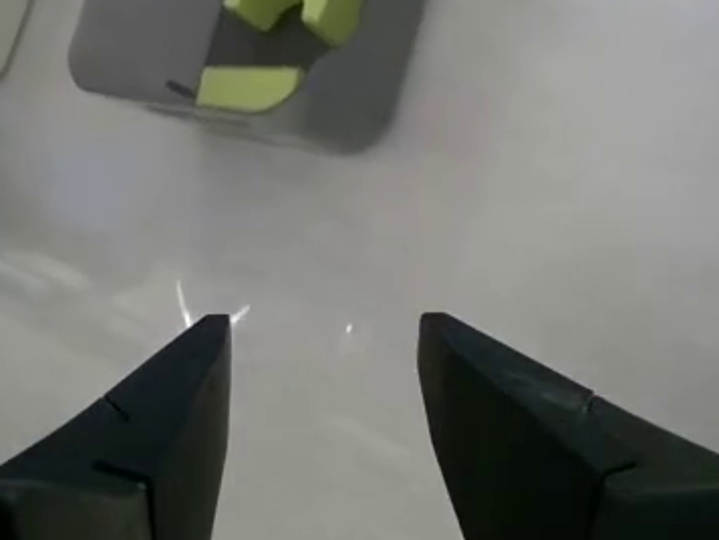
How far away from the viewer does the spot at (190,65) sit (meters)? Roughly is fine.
0.35
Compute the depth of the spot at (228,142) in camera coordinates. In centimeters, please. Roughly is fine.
34
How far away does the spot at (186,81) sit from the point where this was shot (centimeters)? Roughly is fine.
35
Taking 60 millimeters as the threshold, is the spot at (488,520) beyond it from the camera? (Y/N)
Y
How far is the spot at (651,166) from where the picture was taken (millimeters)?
253
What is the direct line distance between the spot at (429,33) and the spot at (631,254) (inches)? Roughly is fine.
5
